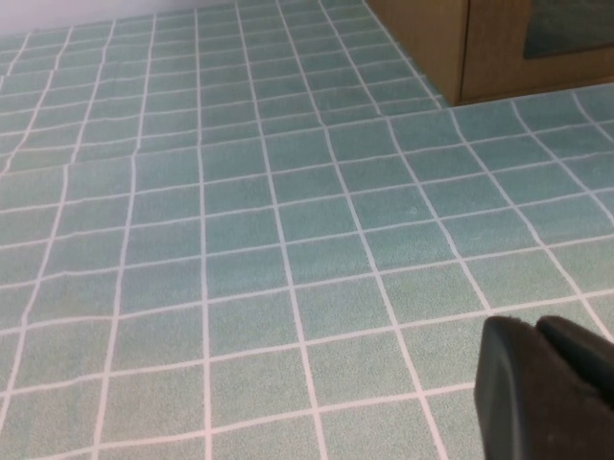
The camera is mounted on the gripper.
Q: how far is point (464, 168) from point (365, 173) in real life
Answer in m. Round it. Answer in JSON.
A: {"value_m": 0.07}
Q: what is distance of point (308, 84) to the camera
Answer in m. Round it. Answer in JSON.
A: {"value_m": 0.53}
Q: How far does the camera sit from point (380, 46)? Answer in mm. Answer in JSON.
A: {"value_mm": 568}
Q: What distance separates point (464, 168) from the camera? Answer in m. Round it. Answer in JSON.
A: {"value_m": 0.39}
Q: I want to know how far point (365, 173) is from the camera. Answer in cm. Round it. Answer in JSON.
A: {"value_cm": 40}
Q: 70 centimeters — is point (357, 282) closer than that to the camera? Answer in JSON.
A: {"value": true}
